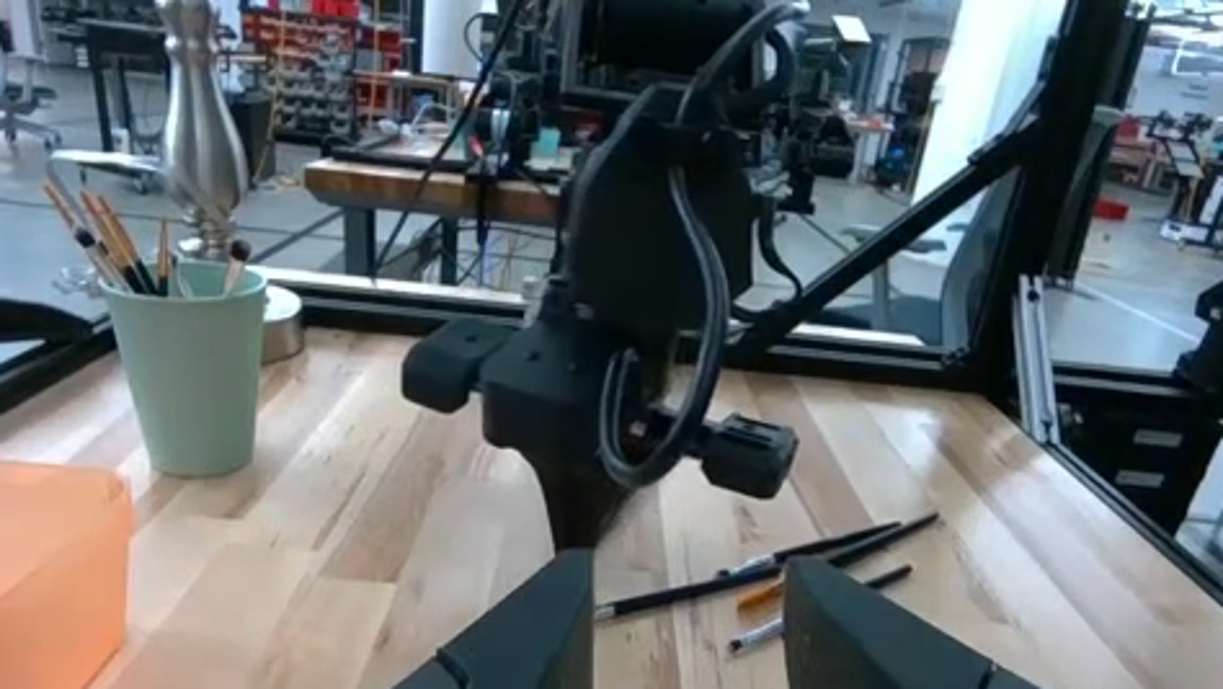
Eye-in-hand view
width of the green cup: 70 mm
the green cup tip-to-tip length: 119 mm
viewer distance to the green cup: 434 mm
